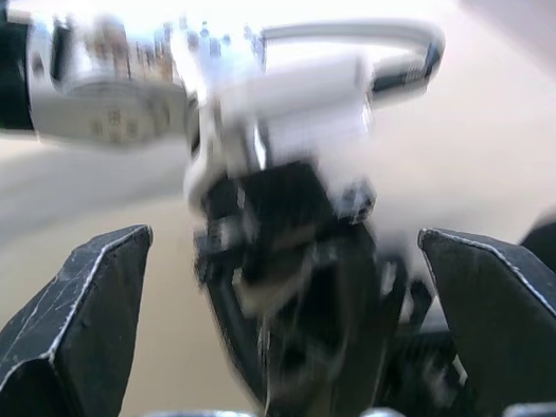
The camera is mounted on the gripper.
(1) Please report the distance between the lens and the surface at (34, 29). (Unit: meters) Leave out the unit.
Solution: 0.173
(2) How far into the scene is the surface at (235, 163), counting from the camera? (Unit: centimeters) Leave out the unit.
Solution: 13.2
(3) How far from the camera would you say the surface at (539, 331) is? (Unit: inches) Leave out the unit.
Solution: 2.6
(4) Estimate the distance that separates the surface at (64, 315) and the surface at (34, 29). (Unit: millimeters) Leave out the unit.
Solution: 163
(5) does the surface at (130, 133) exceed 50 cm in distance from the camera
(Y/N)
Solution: N
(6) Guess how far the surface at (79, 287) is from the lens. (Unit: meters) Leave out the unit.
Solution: 0.067
